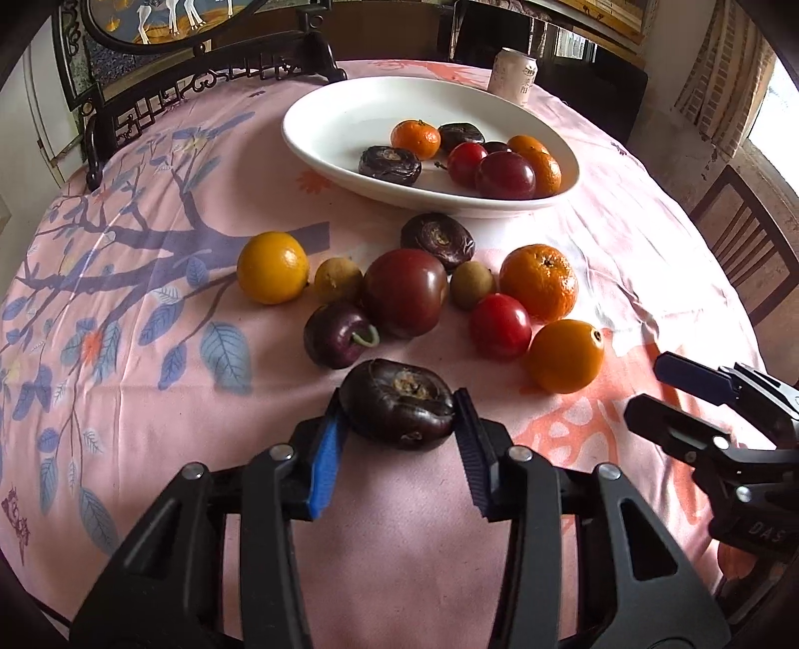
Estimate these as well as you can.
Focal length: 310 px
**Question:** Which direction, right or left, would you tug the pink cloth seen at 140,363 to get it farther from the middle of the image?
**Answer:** left

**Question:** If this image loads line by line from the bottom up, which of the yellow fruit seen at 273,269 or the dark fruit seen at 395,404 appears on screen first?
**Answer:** the dark fruit

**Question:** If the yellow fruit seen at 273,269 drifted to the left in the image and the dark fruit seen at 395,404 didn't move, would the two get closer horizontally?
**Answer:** no

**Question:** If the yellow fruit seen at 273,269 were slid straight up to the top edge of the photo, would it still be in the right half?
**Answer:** no

